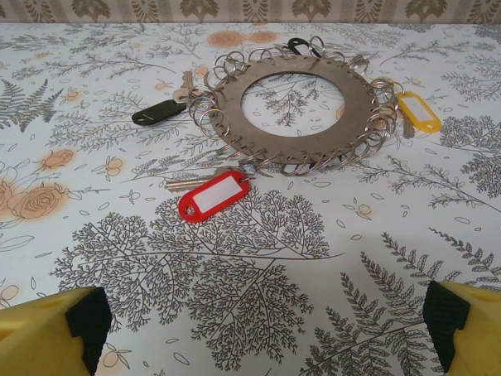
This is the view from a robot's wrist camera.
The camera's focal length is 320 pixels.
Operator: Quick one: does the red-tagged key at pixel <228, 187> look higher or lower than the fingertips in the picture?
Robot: Higher.
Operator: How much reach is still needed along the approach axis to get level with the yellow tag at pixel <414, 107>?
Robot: ~192 mm.
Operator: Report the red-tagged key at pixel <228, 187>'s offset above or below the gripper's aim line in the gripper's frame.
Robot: Down by 25 mm.
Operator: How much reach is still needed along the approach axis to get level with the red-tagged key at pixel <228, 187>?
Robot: ~121 mm.
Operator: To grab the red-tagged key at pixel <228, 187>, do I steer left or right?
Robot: Left.
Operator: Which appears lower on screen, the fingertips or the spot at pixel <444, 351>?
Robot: The spot at pixel <444, 351>.
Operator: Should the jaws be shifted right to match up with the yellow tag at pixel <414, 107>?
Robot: Yes.
